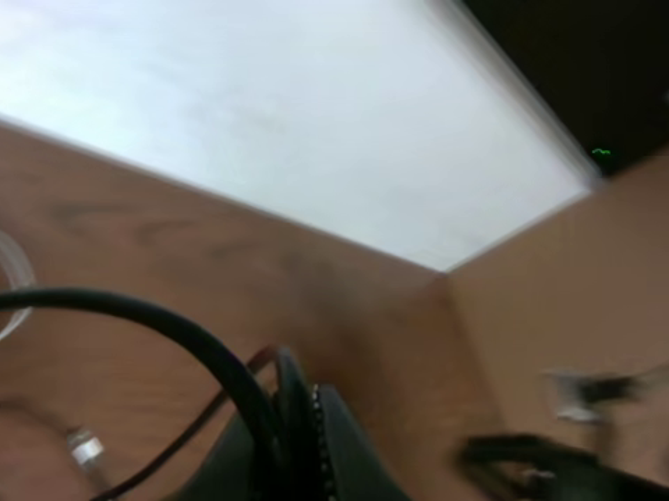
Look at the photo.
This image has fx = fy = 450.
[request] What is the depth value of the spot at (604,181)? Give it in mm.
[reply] 945 millimeters
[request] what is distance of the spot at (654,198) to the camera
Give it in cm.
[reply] 89 centimeters
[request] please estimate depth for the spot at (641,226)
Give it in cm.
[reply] 89 centimeters
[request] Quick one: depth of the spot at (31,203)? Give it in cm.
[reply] 42 centimeters
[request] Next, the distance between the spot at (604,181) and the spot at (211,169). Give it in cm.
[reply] 78 centimeters
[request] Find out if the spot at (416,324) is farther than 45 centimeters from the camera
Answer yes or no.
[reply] yes
